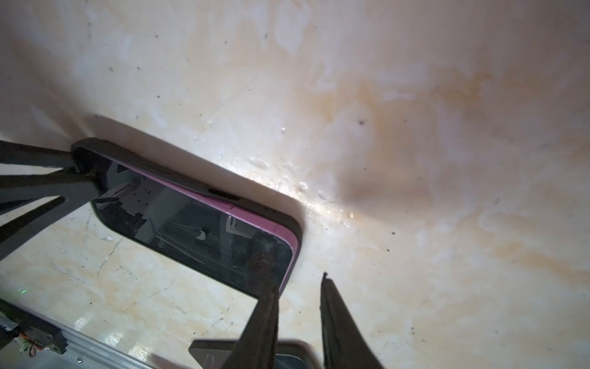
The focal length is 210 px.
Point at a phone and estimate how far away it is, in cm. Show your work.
Position in the image: (183, 218)
Opposite edges: (100, 185), (293, 265)
Span in pixels = √((293 - 100)² + (265 - 185)²) = 209 px
Physical span ≈ 13.7 cm
Distance from the camera = focal length · physical span / span in pixels = 210 · 13.7 / 209 = 13.8 cm
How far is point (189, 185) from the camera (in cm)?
12.3
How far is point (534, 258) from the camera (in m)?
0.103
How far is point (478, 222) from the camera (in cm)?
10.2
